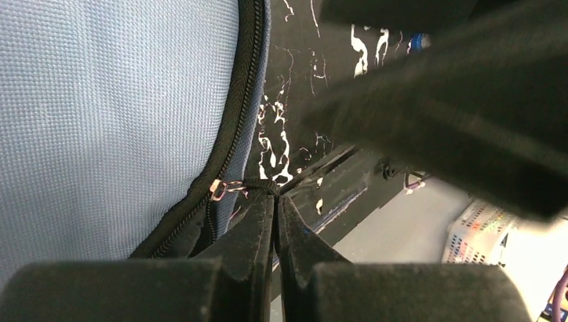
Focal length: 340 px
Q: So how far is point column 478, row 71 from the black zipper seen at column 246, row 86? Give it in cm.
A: approximately 19.7 cm
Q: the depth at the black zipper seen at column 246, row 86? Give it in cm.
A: approximately 26.3 cm
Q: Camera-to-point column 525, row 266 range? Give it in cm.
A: approximately 88.2 cm
